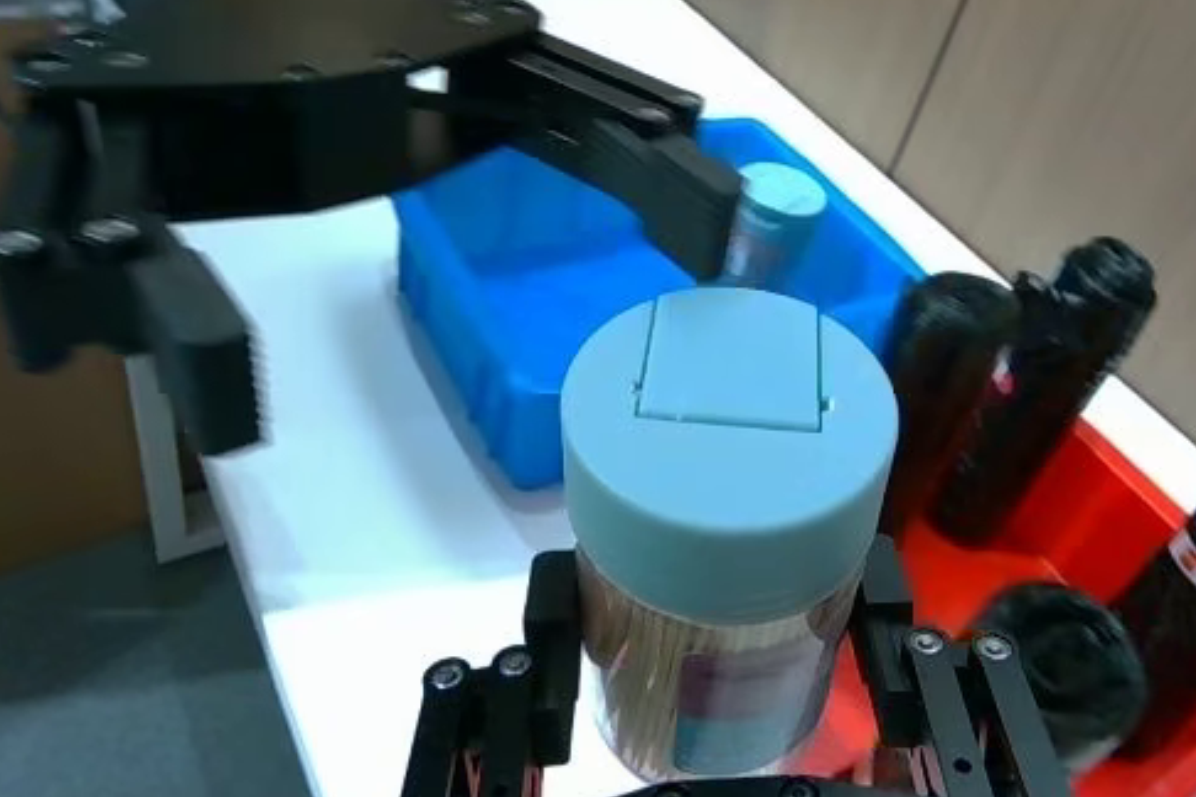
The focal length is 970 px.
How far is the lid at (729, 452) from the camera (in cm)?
14.0
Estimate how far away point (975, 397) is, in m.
0.340
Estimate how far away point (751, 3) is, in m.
0.824
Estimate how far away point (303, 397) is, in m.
0.439
